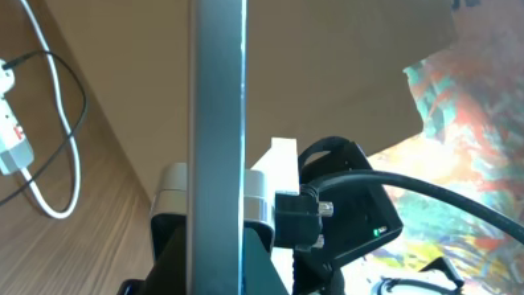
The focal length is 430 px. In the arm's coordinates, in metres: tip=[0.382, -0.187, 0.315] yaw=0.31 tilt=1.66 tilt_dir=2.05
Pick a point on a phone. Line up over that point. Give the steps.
Phone: at (220, 31)
Where the gripper would land: below the image
Error right in the image ≈ -0.045 m
Error up in the image ≈ -0.018 m, ignoring height (the point only appears above the landing spot because of the viewpoint)
Image right, in the arm's axes = (cos(yaw), sin(yaw)) = (cos(0.31), sin(0.31)) = (0.952, 0.305)
Image up, in the arm's axes = (-sin(yaw), cos(yaw)) = (-0.305, 0.952)
Move = error right × image right + error up × image up = -0.045 × (0.952, 0.305) + (-0.018) × (-0.305, 0.952) = (-0.037, -0.031) m
Target = tip + move = (0.382, -0.187) + (-0.037, -0.031) = (0.345, -0.218) m
Length of the move = √((-0.037)² + (-0.031)²) = 0.048 m
Lined up already (within 0.02 m)? 0.048 ≥ 0.02, so no
